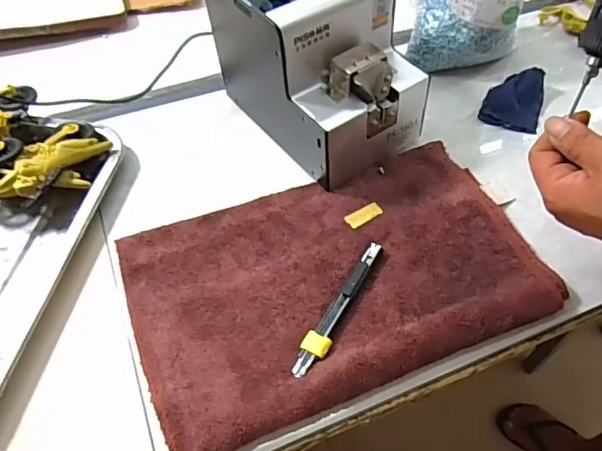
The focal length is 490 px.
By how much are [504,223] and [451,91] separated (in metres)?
0.195

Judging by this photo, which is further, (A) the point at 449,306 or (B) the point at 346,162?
(B) the point at 346,162

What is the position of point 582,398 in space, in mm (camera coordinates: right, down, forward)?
(779, 478, 1240)

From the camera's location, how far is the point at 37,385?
0.394 m

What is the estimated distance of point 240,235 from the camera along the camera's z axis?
45.6 cm

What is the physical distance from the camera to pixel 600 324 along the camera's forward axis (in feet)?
3.759

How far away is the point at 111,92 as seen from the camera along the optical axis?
687mm

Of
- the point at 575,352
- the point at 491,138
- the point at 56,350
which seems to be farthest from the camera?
the point at 575,352

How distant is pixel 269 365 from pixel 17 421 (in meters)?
0.188

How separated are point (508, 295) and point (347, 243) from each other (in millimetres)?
146

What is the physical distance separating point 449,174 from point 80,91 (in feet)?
1.560

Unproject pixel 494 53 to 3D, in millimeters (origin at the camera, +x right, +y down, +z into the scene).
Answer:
(225, -197, 566)

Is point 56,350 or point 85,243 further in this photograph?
point 85,243

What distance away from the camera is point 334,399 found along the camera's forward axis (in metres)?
0.350

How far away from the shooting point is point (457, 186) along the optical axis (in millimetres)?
473

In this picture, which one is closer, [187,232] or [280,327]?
[280,327]

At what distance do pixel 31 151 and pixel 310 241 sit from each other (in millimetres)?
266

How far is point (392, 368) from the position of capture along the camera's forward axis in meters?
0.361

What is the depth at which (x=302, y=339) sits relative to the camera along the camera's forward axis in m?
0.386

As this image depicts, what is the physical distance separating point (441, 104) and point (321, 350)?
0.326 meters

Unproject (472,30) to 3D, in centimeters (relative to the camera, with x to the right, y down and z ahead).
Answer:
(18.6, -20.9, 53.5)

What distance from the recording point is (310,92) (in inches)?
17.92

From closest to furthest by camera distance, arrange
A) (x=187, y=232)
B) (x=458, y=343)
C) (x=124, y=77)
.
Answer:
(x=458, y=343) < (x=187, y=232) < (x=124, y=77)
